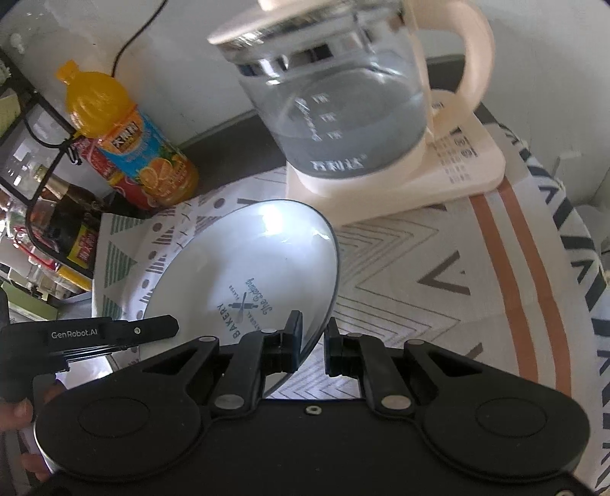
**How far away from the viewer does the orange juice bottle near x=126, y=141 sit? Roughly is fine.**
30 cm

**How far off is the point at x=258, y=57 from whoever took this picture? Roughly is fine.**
15 cm

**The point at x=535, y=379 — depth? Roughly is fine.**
15 cm

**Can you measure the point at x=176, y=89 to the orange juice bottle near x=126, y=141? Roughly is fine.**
11 cm

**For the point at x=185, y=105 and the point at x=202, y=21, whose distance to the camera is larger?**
the point at x=185, y=105

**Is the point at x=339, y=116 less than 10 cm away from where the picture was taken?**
nope

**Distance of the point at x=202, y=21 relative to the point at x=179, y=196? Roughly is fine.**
26 cm

